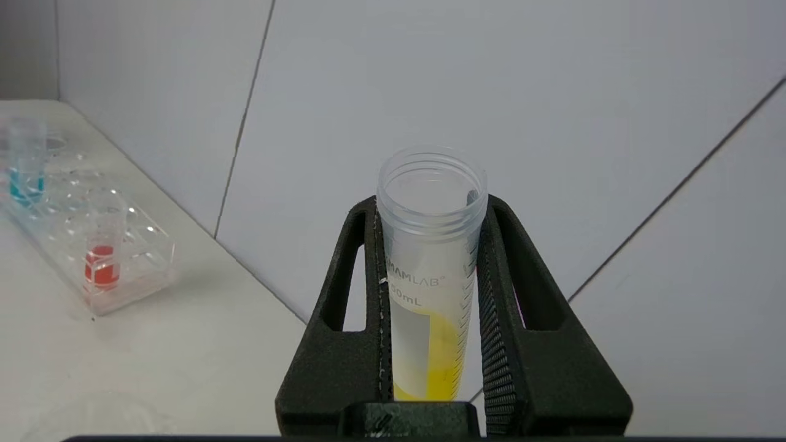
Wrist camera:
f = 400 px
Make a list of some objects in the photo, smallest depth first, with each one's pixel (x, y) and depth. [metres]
tube with blue liquid: [26, 139], 0.405 m
tube with red liquid: [104, 204], 0.521 m

